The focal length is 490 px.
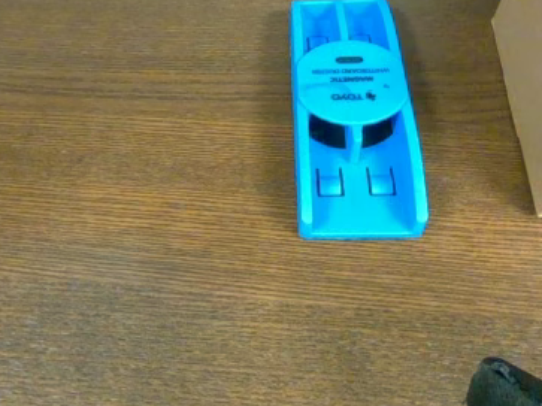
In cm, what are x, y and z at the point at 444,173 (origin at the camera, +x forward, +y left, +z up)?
(23.5, -8.1, 1.4)

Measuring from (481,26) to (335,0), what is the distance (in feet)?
0.291

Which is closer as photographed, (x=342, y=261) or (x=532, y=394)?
(x=532, y=394)

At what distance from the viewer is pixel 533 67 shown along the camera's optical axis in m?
0.232

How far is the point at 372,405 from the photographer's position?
181 mm

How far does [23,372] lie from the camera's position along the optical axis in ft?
0.609

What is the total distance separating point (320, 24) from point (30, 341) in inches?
8.31

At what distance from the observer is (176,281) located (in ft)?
0.677

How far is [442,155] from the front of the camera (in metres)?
0.241

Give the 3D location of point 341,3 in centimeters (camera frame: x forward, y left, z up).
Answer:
(27.0, -3.8, 10.9)

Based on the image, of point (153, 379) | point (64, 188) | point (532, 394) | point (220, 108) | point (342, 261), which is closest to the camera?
point (532, 394)

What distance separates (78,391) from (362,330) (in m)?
0.114

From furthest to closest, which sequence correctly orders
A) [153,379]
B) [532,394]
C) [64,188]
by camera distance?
[64,188], [153,379], [532,394]

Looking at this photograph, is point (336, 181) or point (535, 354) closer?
point (535, 354)

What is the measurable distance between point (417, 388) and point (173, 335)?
0.096m

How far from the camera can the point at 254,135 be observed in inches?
9.79

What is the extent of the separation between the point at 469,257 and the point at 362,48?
0.111m

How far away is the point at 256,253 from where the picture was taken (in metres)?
0.214

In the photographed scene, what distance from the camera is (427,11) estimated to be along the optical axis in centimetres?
29.7

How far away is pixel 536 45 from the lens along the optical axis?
231 mm

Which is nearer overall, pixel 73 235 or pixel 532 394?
pixel 532 394

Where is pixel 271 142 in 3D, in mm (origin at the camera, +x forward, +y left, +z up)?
(246, 0, 30)

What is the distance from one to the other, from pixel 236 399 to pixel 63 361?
7.1cm
